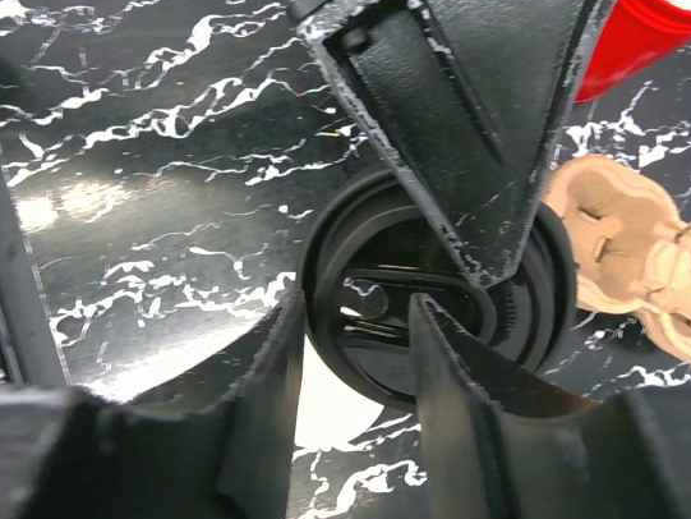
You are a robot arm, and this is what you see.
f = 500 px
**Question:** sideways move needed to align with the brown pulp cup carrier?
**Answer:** Right 22.0 cm.

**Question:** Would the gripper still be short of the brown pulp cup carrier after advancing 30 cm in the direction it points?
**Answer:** No.

